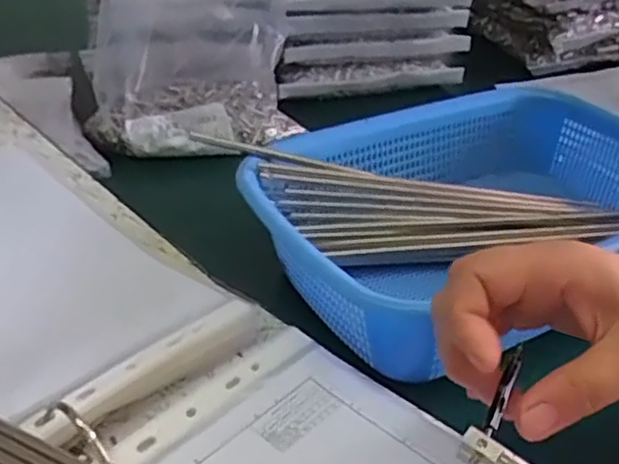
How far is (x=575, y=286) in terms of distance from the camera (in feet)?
0.790

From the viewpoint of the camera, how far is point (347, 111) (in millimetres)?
704

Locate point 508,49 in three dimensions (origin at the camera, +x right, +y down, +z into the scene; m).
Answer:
(0.233, -0.212, 0.782)

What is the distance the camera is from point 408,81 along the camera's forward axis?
0.695m

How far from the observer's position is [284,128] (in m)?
0.632

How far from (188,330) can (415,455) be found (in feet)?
0.465

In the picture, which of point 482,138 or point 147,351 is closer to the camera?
point 147,351

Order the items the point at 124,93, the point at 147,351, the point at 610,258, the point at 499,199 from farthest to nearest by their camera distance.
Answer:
the point at 124,93 > the point at 499,199 > the point at 147,351 > the point at 610,258

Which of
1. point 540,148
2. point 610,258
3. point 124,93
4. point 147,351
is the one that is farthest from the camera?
point 124,93

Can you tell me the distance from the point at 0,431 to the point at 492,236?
0.308 metres

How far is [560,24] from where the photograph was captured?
72.0 cm

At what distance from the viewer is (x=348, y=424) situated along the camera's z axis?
32.5cm

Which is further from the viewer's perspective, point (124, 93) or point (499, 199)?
point (124, 93)

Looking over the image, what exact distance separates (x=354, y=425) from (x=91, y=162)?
33.5cm

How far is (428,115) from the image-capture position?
0.508m

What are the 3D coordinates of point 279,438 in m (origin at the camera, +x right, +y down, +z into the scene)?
(-0.012, 0.097, 0.320)

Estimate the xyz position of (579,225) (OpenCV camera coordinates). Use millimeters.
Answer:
(196, -5, 470)

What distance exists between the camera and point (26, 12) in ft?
3.565

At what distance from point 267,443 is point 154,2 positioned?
0.403m

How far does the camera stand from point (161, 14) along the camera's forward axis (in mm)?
601

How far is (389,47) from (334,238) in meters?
0.307

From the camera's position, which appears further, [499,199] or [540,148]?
[540,148]

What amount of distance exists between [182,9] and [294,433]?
0.406m
